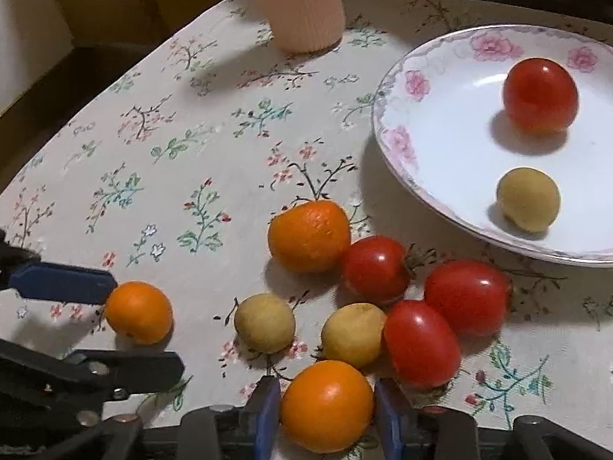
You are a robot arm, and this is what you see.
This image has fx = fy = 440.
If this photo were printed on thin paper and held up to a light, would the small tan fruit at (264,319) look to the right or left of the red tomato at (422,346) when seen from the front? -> left
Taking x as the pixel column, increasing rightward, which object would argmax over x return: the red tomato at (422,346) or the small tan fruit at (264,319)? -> the red tomato
